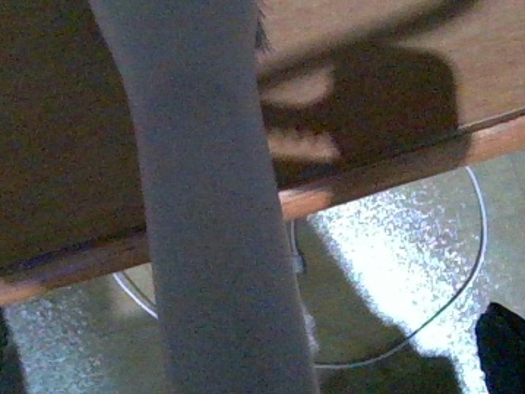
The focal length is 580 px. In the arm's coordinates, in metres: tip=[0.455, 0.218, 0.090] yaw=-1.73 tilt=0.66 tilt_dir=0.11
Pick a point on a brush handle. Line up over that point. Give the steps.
Brush handle: at (228, 325)
Spot straight below the gripper: (234, 325)
Gap right in the image ≈ 0.001 m
Gap up in the image ≈ 0.001 m
Image right, in the arm's axes = (cos(yaw), sin(yaw)) = (cos(-1.73), sin(-1.73)) = (-0.159, -0.987)
Image up, in the arm's axes = (-sin(yaw), cos(yaw)) = (0.987, -0.159)
Move = gap right × image right + gap up × image up = 0.001 × (-0.159, -0.987) + 0.001 × (0.987, -0.159) = (0.001, -0.001) m
Target = tip + move = (0.455, 0.218) + (0.001, -0.001) = (0.456, 0.217) m
Length of the move = √(0.001² + (-0.001)²) = 0.001 m
Already lined up (within 0.02 m)? 0.001 < 0.02, so yes
